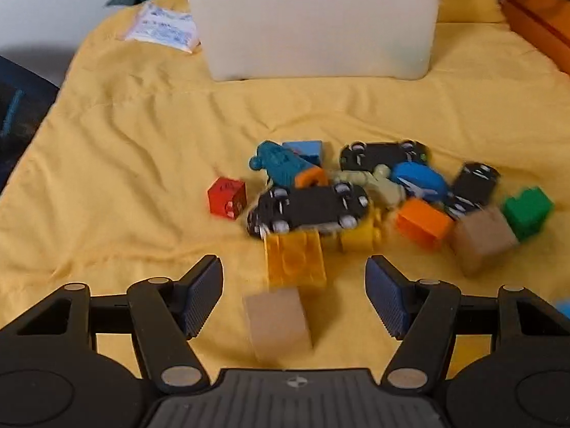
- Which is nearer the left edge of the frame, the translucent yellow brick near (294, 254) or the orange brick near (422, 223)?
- The translucent yellow brick
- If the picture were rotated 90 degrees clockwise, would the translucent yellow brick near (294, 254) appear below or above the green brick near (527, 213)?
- Above
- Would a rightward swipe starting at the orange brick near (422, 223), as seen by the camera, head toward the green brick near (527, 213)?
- Yes
